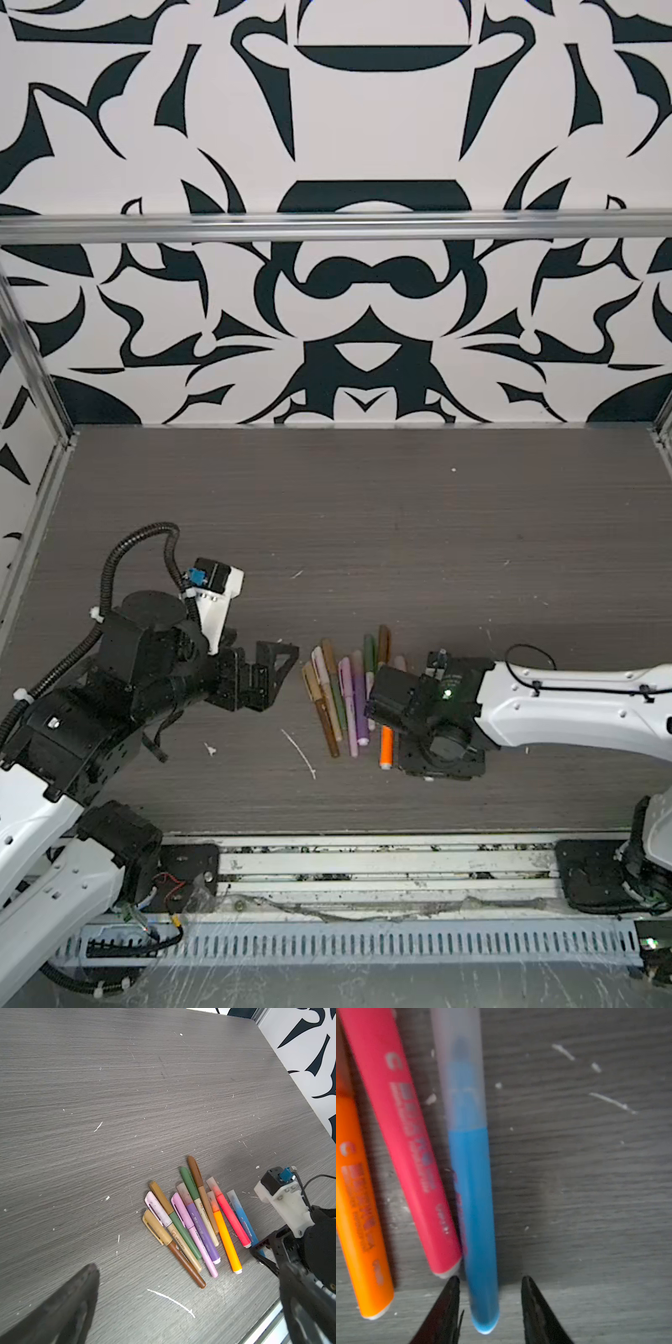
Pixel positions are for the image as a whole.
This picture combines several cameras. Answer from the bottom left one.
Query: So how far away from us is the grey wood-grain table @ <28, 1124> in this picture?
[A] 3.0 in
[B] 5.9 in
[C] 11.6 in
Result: C
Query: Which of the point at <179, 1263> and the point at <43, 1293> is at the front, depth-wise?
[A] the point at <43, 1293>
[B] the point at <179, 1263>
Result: A
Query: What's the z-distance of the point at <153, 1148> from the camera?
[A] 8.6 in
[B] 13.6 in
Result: B
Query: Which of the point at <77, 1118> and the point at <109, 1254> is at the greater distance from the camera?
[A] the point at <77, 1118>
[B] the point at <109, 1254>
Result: A
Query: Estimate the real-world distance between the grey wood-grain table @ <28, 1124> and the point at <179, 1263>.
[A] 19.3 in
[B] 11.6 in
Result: B
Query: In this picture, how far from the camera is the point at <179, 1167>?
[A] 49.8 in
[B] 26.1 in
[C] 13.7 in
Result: C
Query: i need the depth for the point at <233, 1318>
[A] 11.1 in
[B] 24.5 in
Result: A
